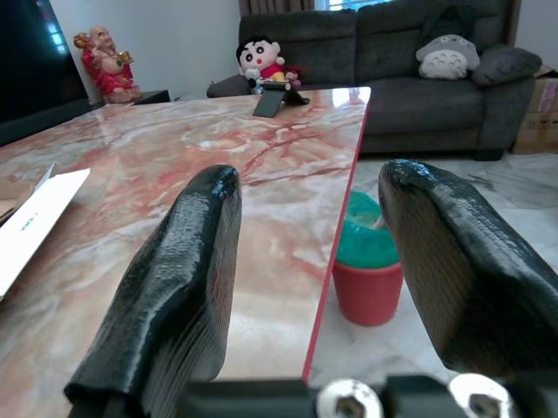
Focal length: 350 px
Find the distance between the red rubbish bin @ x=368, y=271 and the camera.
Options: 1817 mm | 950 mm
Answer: 950 mm
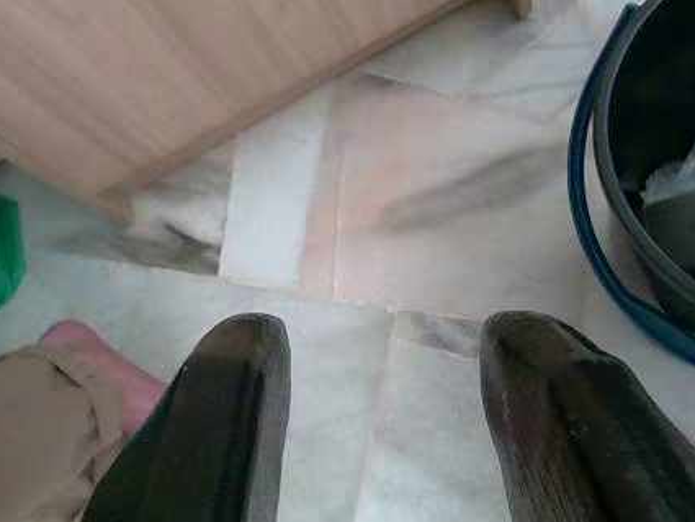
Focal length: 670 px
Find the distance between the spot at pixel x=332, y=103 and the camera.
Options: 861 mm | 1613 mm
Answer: 861 mm
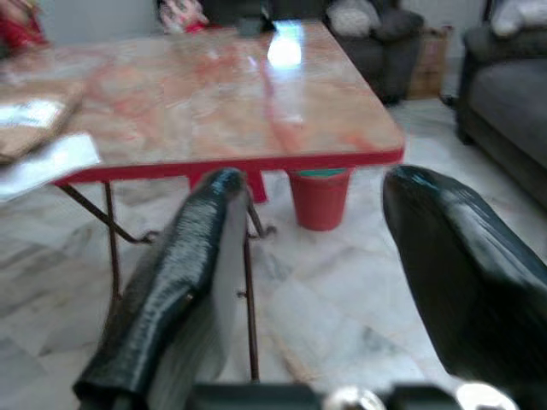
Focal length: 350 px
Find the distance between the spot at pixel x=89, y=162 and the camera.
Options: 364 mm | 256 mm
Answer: 364 mm
